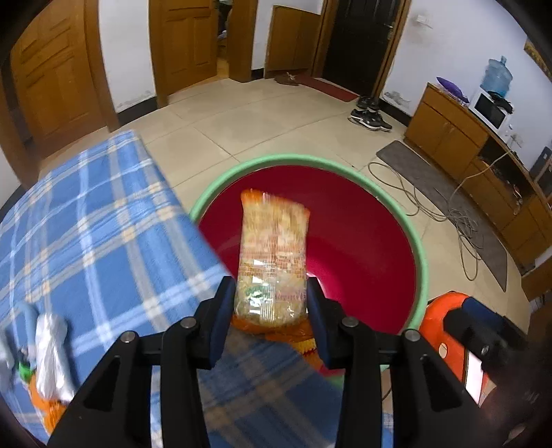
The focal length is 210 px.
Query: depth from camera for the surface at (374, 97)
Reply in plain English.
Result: The camera is separated from the surface at (374, 97) by 71.0 in.
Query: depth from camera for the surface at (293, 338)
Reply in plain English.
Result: The camera is separated from the surface at (293, 338) by 4.4 in.
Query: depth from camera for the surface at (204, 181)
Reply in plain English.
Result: The camera is separated from the surface at (204, 181) by 37.5 in.
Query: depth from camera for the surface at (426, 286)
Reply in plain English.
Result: The camera is separated from the surface at (426, 286) by 6.0 in.
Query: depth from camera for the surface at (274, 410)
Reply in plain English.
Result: The camera is separated from the surface at (274, 410) by 3.7 in.
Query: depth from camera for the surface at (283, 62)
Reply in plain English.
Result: The camera is separated from the surface at (283, 62) by 71.9 in.
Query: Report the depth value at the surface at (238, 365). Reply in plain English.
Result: The depth at the surface at (238, 365) is 4.3 in.
